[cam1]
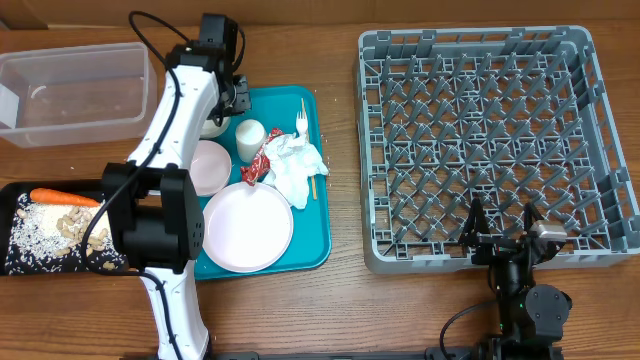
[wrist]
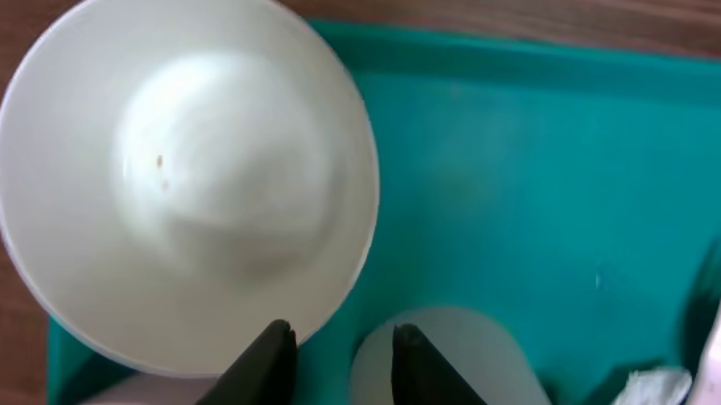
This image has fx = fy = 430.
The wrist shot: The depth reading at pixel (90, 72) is 13.7 centimeters.
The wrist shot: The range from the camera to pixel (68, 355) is 17.6 centimeters.
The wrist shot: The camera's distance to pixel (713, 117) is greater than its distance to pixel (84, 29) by 4.0 centimeters.
